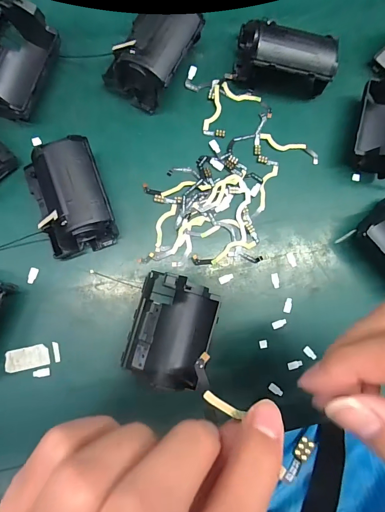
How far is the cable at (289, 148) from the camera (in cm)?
27.3
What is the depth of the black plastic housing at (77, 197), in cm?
23.3
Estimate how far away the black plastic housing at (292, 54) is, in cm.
26.0
